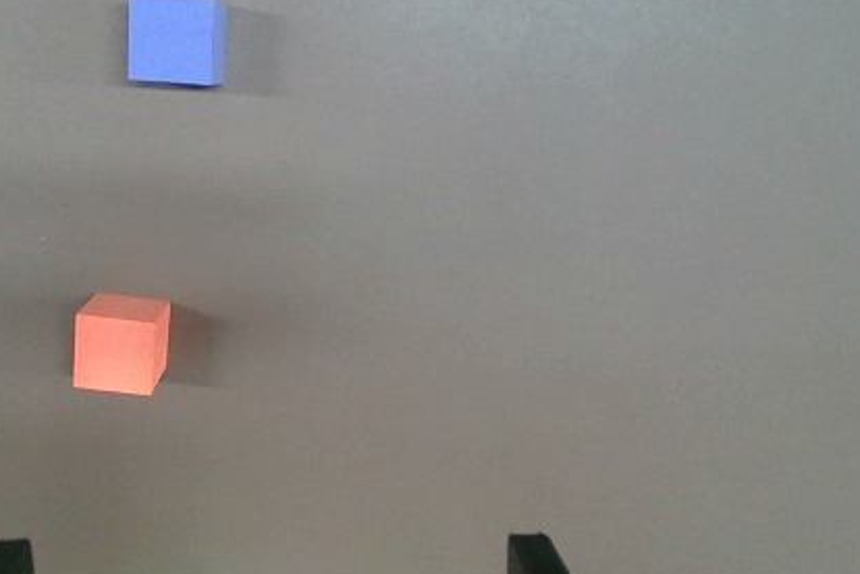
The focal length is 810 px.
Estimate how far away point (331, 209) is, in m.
0.652
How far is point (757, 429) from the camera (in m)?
0.681
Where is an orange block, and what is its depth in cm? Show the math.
Location: (119, 327)
Edge pixels: (117, 391), (124, 295)
Size in the image = √((124 − 117)² + (391 − 295)²) = 96 px
Real size ≈ 7.8 cm
Distance from the camera = focal length × real size ÷ size in the image = 810 × 7.8 ÷ 96 = 65.8 cm
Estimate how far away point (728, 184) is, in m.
0.633
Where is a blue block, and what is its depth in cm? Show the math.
Location: (179, 34)
Edge pixels: (129, 36), (224, 43)
Size in the image = √((224 − 129)² + (43 − 36)²) = 95 px
Real size ≈ 6.7 cm
Distance from the camera = focal length × real size ÷ size in the image = 810 × 6.7 ÷ 95 = 57.1 cm
